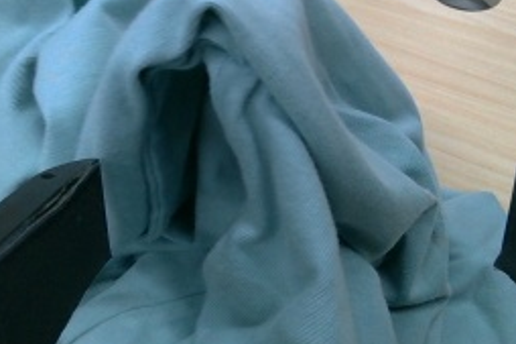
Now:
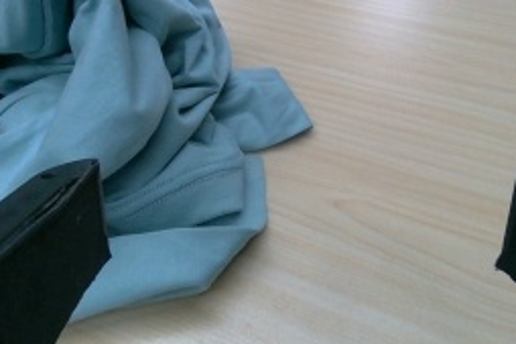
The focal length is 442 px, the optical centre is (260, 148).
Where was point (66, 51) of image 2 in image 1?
[178, 220]
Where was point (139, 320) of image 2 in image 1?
out of view
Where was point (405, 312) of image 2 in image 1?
out of view
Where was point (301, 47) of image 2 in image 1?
[511, 131]
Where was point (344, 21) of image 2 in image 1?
out of view
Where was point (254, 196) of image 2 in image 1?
out of view
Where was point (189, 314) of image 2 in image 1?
out of view
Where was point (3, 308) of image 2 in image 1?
on the gripper
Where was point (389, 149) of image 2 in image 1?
out of view
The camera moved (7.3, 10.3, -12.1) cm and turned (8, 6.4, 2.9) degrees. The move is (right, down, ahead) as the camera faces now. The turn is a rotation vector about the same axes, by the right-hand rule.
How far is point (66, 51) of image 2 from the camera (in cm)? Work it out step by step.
In image 1: (178, 220)
Lens distortion: small
With the camera's turn undone = (178, 220) rotated by (-8, -6.4, -2.9) degrees = (127, 294)
Shift in y = 294 - 51 = 243 px
Pixels from centre = 294 - 148 = 146 px
Depth = (focal length · move down - pixels from centre · move ahead) / shift = (442 · 10.3 - 146 · (-12.1)) / 243 = (4552.6 - (-1766.6)) / 243 = 6319.2 / 243 = 26.0 cm
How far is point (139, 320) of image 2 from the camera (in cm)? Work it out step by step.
In image 1: out of view, so can't triangulate
Depth ≈ 21.0 cm
